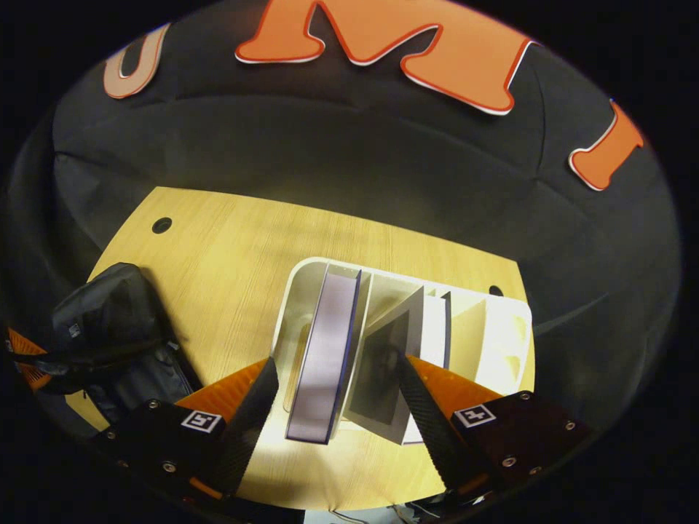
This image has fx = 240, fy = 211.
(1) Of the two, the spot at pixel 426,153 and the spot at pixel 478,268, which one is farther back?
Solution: The spot at pixel 478,268
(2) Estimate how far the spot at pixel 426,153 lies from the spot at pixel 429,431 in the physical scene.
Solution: 38.7 centimeters
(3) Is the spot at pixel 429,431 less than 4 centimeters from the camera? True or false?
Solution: False
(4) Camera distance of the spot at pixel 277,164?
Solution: 39.4 centimeters
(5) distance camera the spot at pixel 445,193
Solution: 39.6 centimeters
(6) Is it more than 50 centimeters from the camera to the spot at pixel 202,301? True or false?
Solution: False
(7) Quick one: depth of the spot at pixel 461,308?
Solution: 31.4 centimeters
